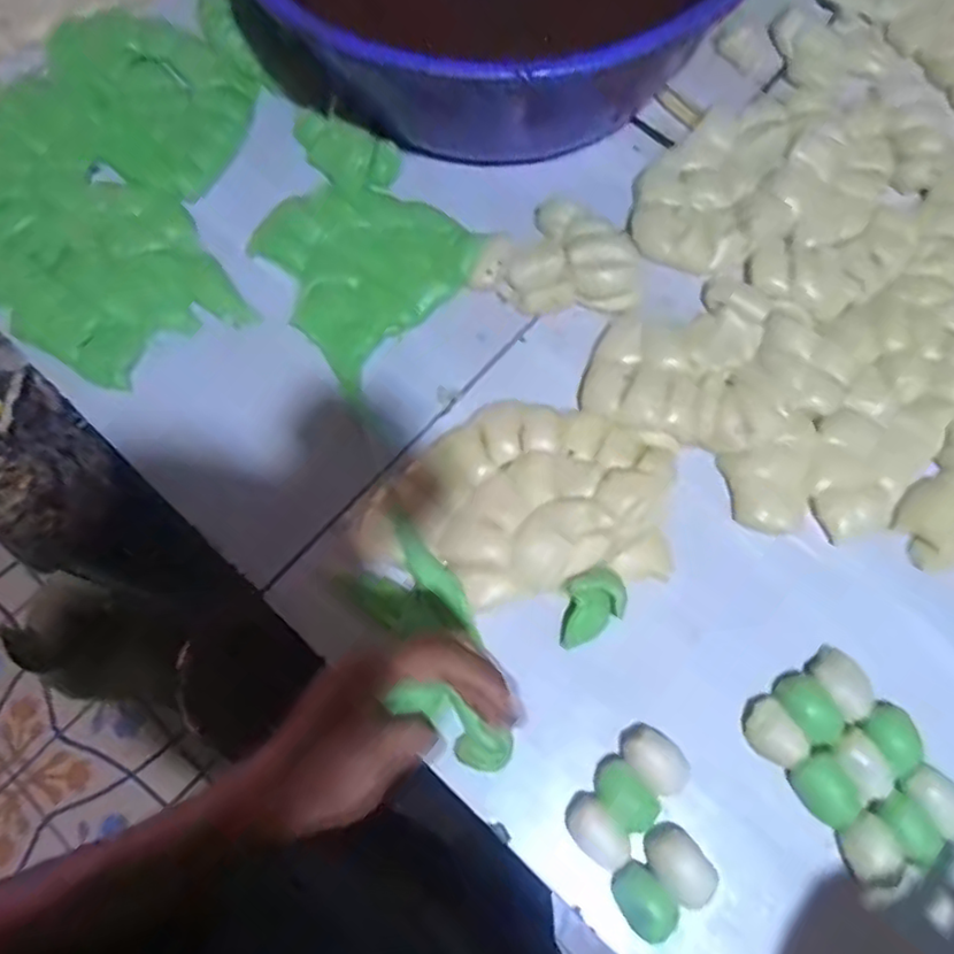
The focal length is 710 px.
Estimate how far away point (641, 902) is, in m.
0.417
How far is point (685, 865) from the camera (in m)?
0.426
